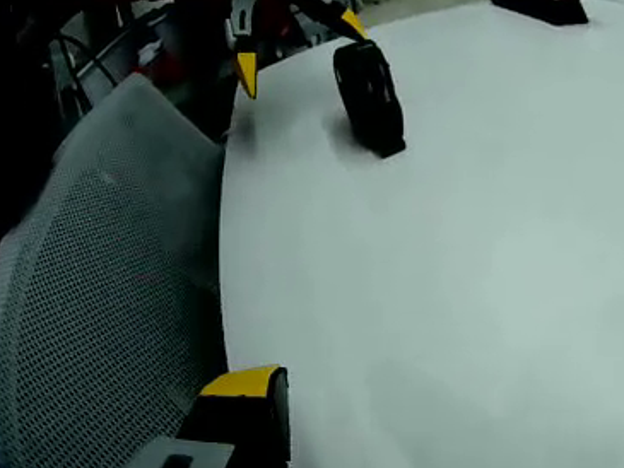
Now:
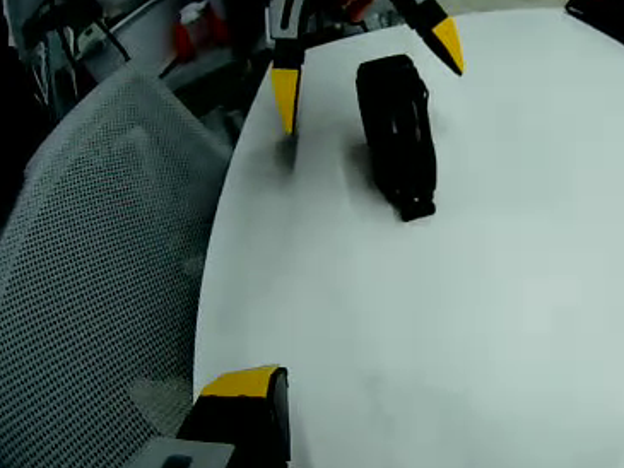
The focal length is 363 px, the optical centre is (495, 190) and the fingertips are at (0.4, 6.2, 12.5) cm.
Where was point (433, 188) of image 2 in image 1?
[402, 134]
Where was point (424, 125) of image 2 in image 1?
[390, 85]
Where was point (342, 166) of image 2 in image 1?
[326, 134]
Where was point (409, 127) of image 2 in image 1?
[380, 86]
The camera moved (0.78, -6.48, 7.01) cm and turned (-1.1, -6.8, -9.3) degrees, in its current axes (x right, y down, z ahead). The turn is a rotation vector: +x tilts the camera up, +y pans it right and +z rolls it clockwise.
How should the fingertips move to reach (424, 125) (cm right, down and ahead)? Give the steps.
Same point in image 1: (390, 85)
Lens distortion: too large to triangulate
Depth by eye ≈ 24.7 cm
Right of the camera = (x - centre x) * depth / focal length = (424 - 495) * 24.7 / 363 = -4.8 cm
Down from the camera = (y - centre y) * depth / focal length = (125 - 190) * 24.7 / 363 = -4.4 cm
Offset = (right, down, depth) - fingertips = (-4.8, -4.4, 24.7) - (0.4, 6.2, 12.5) = (-5.2, -10.6, 12.2) cm
Between the fingers? no
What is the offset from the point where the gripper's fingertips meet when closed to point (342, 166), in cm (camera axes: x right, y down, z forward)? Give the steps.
Same point in image 1: (326, 134)
Lens distortion: too large to triangulate
Depth by eye ≈ 28.5 cm
Right of the camera ≈ -12.8 cm
Down from the camera ≈ -2.0 cm
Offset = (right, down, depth) - fingertips = (-12.8, -2.0, 28.5) - (0.4, 6.2, 12.5) = (-13.2, -8.2, 16.0) cm
Between the fingers? no
